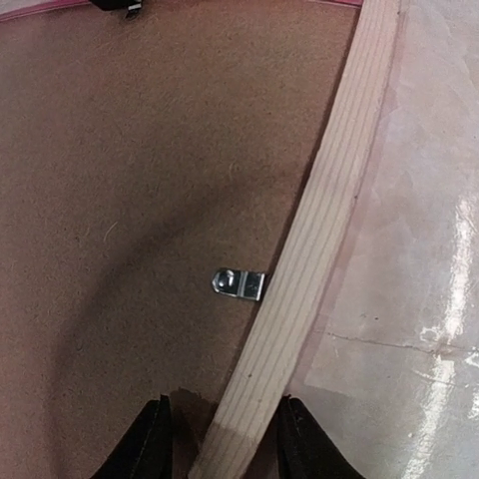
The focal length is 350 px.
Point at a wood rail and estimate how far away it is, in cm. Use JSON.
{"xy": [317, 230], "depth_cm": 10.3}
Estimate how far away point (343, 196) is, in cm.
10.4
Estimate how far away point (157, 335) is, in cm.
11.1
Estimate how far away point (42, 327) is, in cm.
12.3
